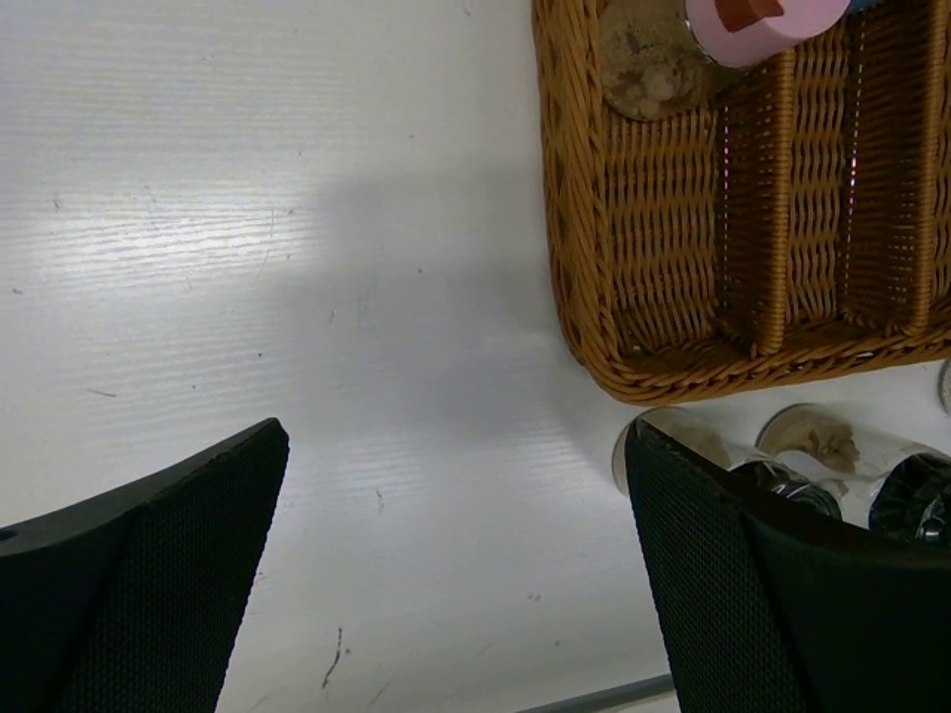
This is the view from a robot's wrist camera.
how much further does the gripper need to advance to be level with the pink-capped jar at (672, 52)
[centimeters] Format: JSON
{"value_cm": 21.3}
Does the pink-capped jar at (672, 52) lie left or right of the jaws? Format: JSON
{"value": "right"}
